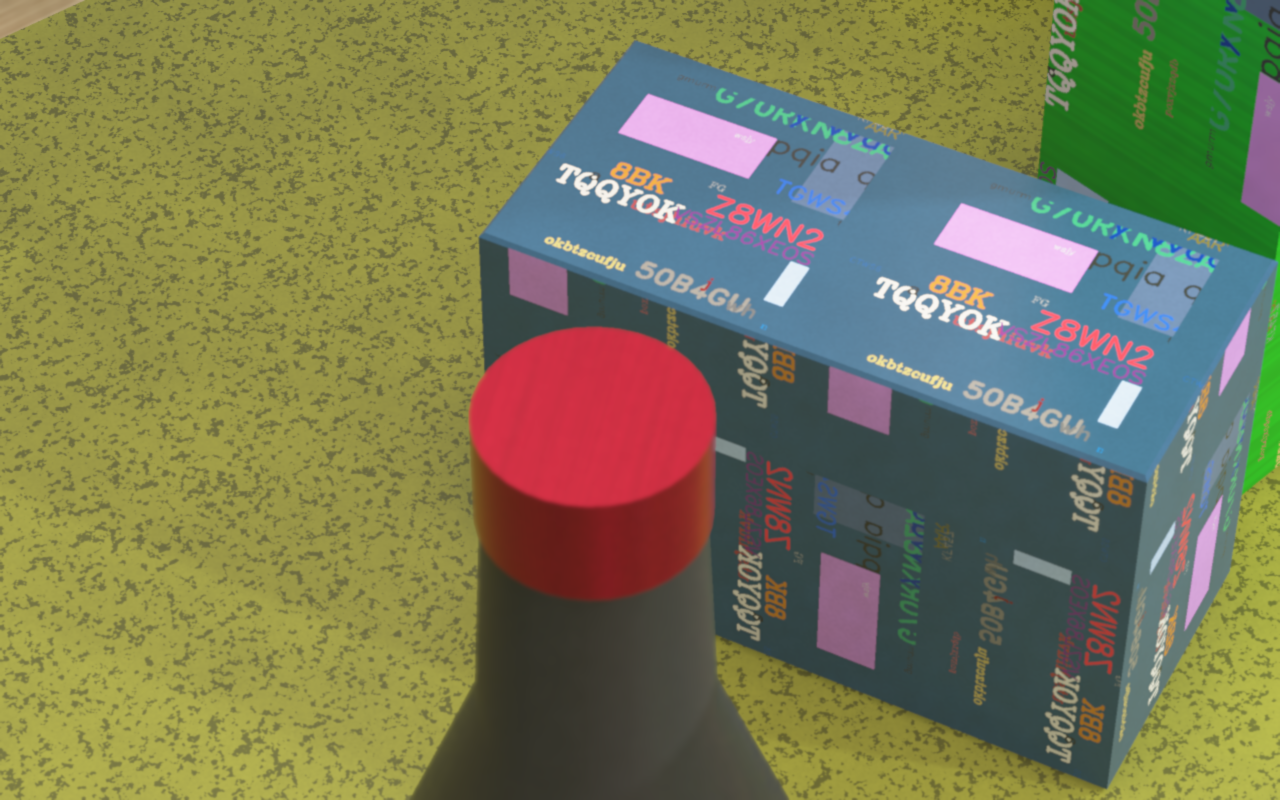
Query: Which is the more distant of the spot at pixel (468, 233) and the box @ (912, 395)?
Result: spot at pixel (468, 233)
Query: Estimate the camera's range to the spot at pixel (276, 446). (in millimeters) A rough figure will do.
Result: 802
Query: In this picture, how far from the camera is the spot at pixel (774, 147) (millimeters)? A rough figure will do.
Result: 737
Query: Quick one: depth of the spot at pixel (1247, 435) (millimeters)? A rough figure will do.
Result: 747
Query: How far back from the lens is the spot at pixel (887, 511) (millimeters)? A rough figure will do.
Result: 718
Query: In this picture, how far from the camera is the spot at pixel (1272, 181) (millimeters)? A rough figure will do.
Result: 733
